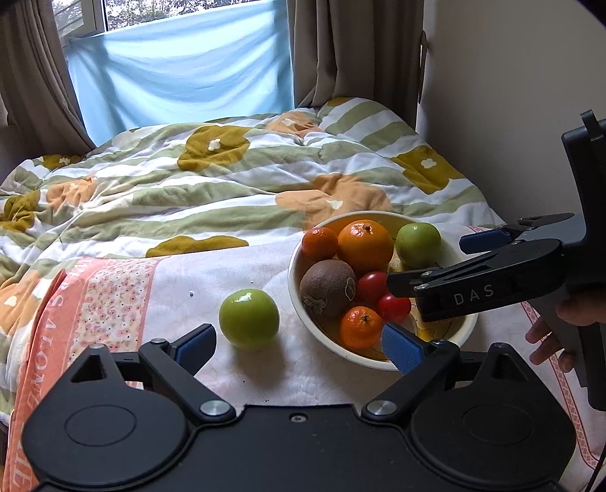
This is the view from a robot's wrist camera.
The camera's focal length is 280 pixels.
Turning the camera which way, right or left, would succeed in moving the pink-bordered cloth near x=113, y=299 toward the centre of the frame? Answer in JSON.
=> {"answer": "left"}
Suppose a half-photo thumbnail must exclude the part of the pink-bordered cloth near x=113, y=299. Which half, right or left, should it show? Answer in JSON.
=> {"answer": "right"}
